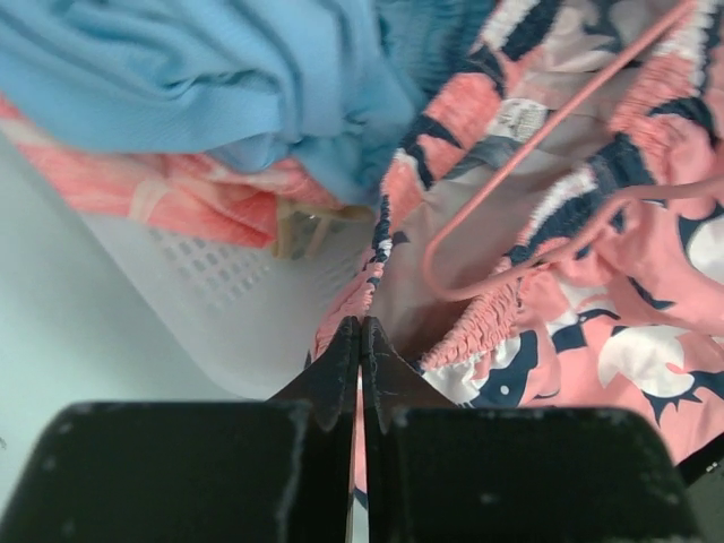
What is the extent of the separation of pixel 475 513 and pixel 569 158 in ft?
0.608

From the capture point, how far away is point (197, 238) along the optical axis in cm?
22.0

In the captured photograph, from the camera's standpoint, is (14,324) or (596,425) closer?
(596,425)

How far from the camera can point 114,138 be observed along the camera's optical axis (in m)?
0.153

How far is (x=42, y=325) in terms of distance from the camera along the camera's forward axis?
0.930 feet

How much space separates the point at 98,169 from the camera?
175 mm

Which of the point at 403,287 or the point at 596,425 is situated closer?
the point at 596,425

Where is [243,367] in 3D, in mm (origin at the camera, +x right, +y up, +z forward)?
(-54, -41, 194)

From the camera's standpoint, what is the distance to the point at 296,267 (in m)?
0.279

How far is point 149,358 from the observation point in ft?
0.959

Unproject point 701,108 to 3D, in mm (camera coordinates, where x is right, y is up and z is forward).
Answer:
(141, 70, 184)

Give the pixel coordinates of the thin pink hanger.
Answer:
(553, 122)

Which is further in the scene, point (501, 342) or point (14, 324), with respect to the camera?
point (14, 324)

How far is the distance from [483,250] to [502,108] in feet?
0.212

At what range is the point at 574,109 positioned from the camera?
19.5 centimetres

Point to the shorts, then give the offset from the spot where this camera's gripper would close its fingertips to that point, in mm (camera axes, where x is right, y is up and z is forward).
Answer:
(656, 341), offset (200, -27, 148)

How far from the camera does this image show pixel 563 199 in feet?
0.596

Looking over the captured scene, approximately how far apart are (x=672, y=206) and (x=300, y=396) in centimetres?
20.1

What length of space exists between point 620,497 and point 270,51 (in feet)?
0.500
